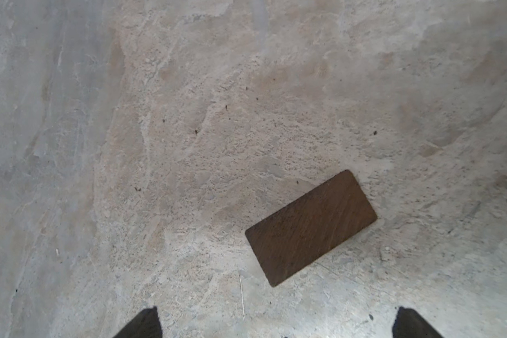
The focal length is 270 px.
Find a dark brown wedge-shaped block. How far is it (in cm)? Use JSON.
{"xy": [293, 237], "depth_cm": 15.9}
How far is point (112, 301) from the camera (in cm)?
19.8
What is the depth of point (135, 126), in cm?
19.7
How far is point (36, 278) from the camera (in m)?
0.22
